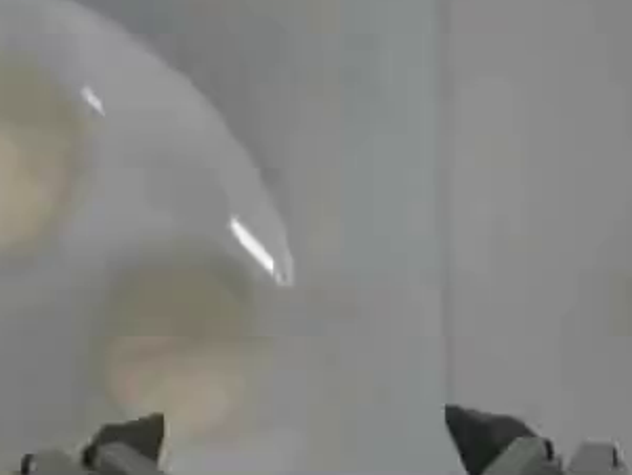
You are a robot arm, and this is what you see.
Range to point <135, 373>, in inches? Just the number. 12.4
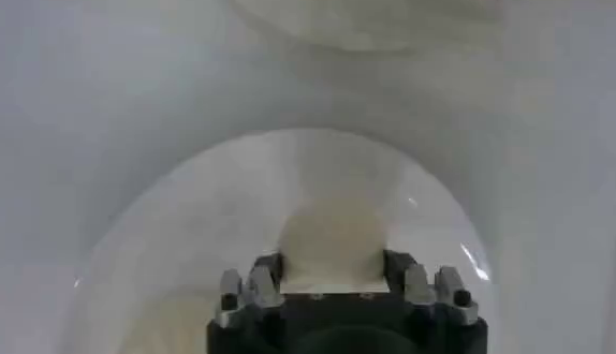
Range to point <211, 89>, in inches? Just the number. 9.6
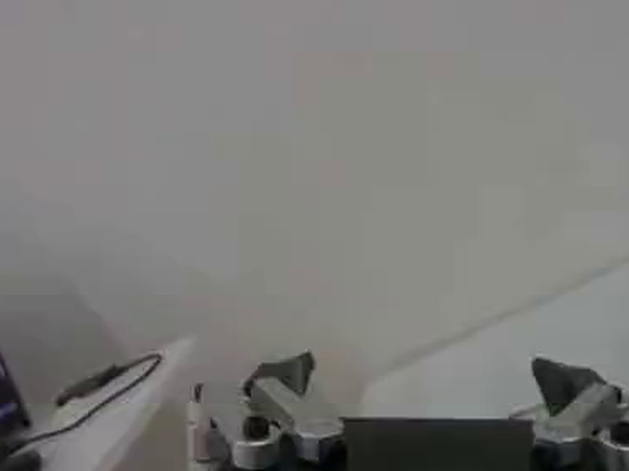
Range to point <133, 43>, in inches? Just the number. 28.0
